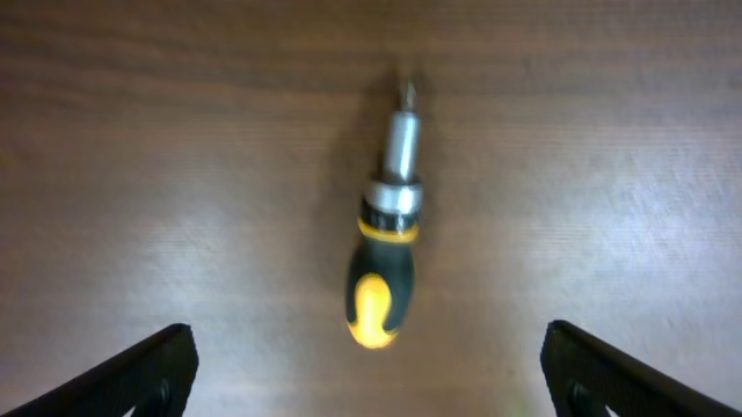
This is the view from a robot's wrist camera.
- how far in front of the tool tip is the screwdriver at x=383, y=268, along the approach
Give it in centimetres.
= 5.6
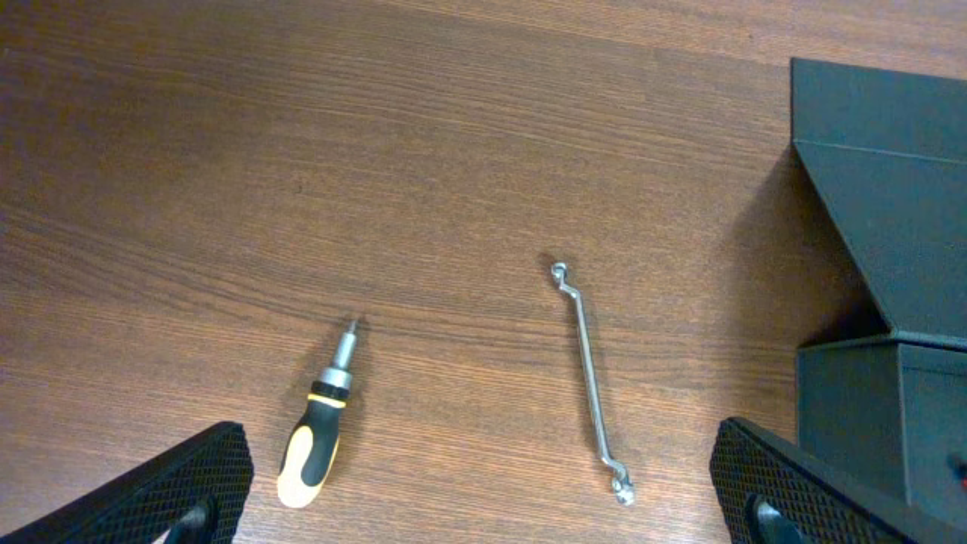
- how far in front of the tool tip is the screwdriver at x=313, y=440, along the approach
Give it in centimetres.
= 15.2
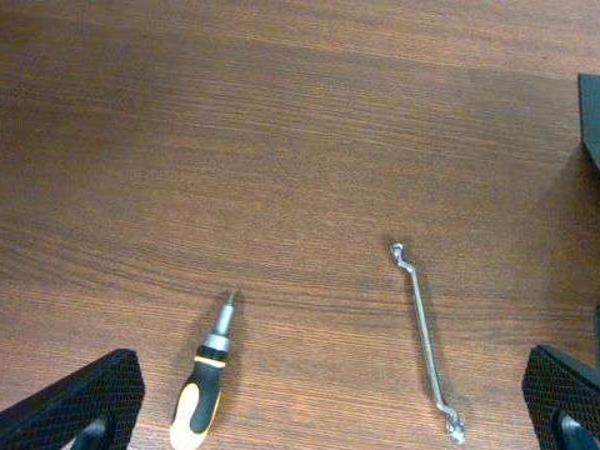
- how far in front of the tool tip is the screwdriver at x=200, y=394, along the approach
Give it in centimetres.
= 14.4
